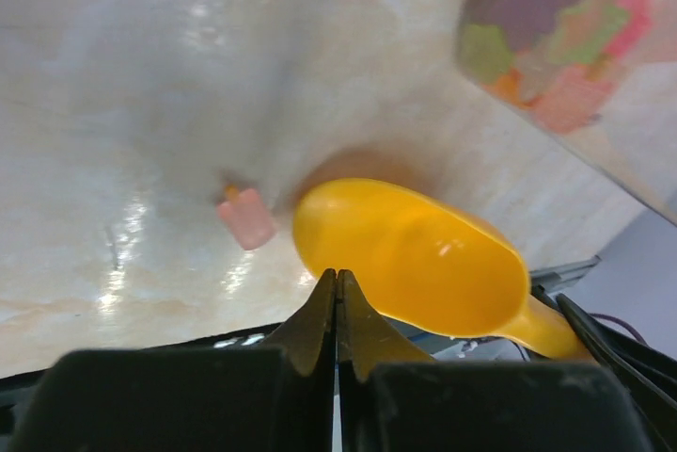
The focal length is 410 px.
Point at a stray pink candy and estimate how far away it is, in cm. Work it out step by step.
Location: (244, 212)
Endpoints: (228, 228), (263, 203)
Apparent span = sqrt((263 - 228)^2 + (228 - 203)^2) = 43 px
True span ≈ 1.5 cm
Distance from the camera = focal length * true span / apparent span = 410 * 1.5 / 43 = 14.3 cm
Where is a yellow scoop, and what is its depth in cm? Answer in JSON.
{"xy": [437, 267], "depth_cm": 20.0}
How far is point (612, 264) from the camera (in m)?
0.708
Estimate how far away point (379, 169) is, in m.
0.170
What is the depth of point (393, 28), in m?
0.123
